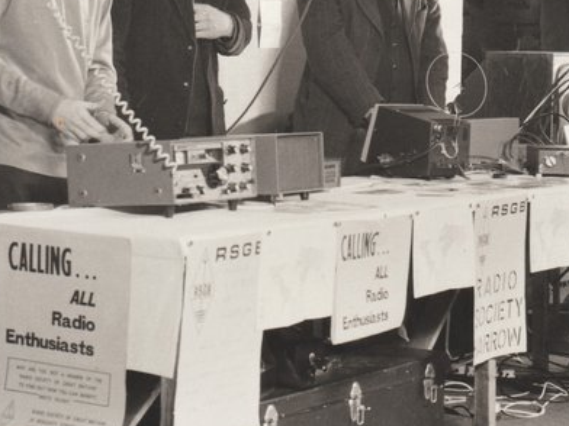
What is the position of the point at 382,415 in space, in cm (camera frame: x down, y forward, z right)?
(47, 370, 23)

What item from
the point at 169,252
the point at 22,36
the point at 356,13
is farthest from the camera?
the point at 356,13

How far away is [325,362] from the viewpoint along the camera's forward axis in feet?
11.8

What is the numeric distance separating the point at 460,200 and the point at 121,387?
1.12 m

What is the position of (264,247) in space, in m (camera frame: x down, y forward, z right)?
(0.07, 3.07, -0.04)

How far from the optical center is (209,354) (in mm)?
2947

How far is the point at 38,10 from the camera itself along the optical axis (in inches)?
136

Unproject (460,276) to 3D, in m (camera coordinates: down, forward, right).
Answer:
(0.15, 3.72, 0.42)

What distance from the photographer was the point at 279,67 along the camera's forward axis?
17.1ft

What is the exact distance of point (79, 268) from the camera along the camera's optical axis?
2962mm

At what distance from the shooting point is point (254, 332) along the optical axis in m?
3.04

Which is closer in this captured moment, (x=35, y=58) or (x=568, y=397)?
(x=35, y=58)

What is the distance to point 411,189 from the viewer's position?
3.94 metres

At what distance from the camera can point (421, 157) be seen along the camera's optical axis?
4084 millimetres

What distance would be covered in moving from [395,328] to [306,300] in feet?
2.12

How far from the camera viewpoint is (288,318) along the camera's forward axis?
10.4ft

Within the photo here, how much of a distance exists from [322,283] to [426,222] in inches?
15.9

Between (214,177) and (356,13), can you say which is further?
(356,13)

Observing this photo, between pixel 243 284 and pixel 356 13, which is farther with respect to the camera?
pixel 356 13

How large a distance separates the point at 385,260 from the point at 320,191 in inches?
11.9

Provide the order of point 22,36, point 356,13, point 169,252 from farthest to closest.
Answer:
point 356,13 > point 22,36 > point 169,252

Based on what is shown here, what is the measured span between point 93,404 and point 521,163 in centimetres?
192

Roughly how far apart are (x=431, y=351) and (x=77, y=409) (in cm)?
123
